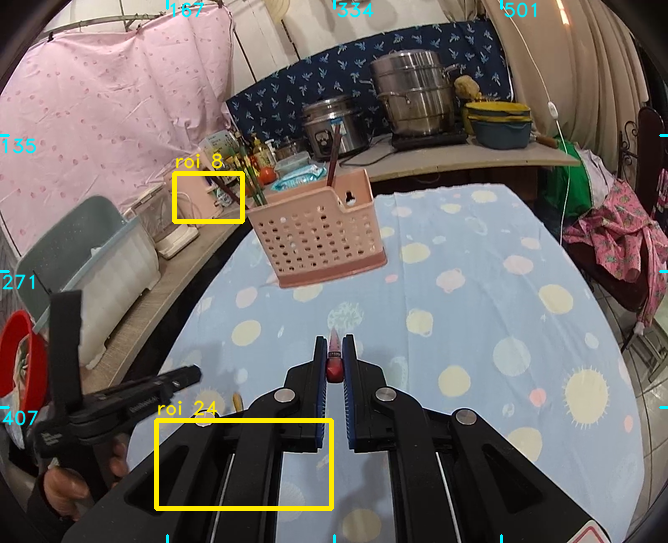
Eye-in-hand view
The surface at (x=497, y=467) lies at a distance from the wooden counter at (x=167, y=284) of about 0.663 m.
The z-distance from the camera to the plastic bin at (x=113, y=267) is 0.428 m.
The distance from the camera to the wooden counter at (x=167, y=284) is 0.531 m.
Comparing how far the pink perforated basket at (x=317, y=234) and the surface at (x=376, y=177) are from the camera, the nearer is the pink perforated basket at (x=317, y=234).
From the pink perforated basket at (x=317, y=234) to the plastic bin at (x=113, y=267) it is 0.487 m.
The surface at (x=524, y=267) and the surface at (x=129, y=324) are 0.775 m apart.
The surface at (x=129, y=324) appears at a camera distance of 0.452 m.
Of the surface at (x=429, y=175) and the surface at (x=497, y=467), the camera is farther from the surface at (x=429, y=175).
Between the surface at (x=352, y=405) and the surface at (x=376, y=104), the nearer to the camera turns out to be the surface at (x=352, y=405).
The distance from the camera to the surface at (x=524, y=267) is 0.303 m.
